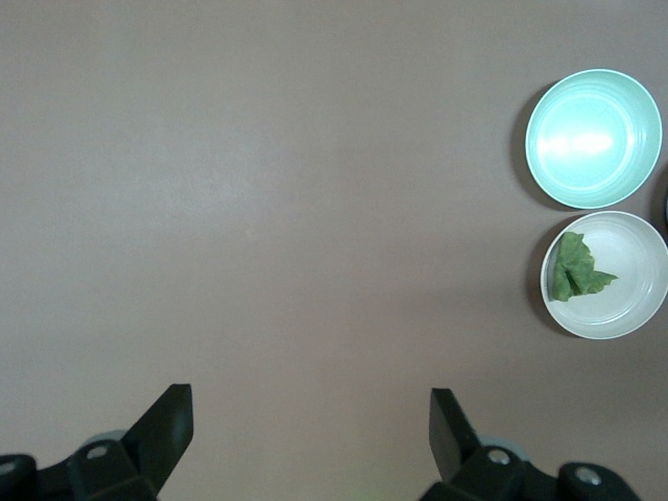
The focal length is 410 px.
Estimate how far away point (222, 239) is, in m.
0.627
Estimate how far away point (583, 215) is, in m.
0.623
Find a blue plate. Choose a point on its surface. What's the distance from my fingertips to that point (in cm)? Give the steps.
Where the fingertips would meet: at (311, 407), depth: about 16.4 cm
Blue plate: at (595, 125), depth: about 59.9 cm
Ahead = object depth - fingertip depth = 59.9 - 16.4 = 43.5 cm
Right of the fingertips: about 39.6 cm
Down from the fingertips: about -25.5 cm
Distance = sqrt(ahead^2 + right^2 + down^2) = sqrt(43.5^2 + 39.6^2 + (-25.5)^2) = 64.1 cm
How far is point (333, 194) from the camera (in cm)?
61.8
